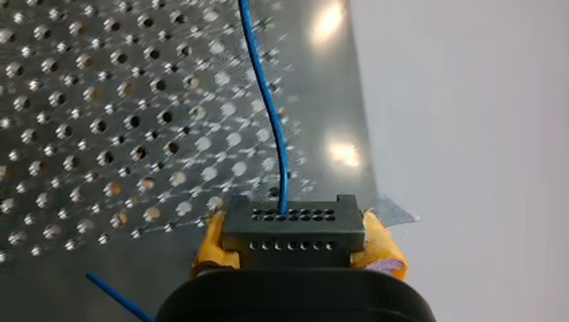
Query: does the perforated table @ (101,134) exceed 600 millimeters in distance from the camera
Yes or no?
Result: No
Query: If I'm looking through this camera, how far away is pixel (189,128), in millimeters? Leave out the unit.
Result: 259
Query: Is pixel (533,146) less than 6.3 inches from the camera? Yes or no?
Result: No
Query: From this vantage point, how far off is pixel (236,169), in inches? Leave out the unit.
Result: 10.5
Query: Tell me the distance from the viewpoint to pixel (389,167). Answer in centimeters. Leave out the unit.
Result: 29.8
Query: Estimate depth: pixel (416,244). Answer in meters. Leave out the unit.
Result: 0.311
